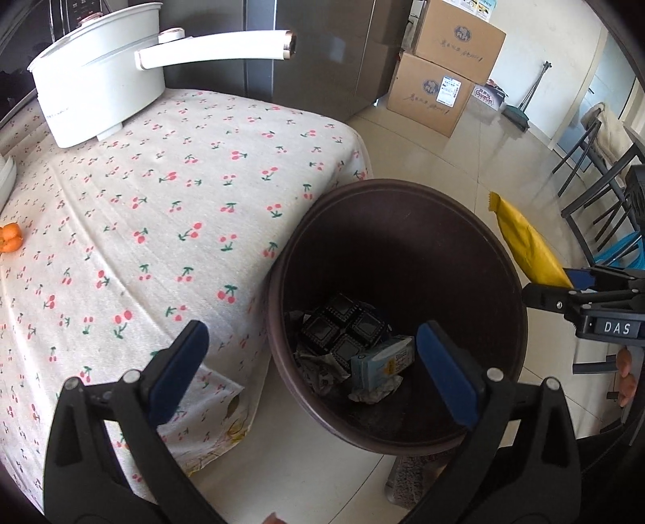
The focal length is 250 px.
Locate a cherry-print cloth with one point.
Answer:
(161, 201)

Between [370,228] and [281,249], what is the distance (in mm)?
147

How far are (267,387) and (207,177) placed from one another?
14.05 inches

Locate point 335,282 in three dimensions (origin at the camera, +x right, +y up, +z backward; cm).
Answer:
(3.6, -4.5, -38.8)

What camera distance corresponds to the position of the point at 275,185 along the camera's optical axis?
0.183m

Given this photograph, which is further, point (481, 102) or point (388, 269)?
point (481, 102)

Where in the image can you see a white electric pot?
[96, 88]

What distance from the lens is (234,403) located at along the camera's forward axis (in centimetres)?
21.6

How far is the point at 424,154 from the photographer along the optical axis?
0.783 meters

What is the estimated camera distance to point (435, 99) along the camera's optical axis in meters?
0.802

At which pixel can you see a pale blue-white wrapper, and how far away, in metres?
(382, 362), 0.314 metres

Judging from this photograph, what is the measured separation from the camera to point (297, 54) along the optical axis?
35.5 centimetres

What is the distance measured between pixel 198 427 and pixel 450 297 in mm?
330

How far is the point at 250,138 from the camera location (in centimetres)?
22.1

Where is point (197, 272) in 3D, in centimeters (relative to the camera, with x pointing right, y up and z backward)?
(-6.9, -1.1, -13.8)

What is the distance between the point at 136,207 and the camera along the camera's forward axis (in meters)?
0.164

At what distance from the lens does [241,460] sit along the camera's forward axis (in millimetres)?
305

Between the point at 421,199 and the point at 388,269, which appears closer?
the point at 421,199

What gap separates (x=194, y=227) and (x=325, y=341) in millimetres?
270

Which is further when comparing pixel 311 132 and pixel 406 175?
pixel 406 175

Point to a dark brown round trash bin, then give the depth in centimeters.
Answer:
[499,258], 22.1 centimeters
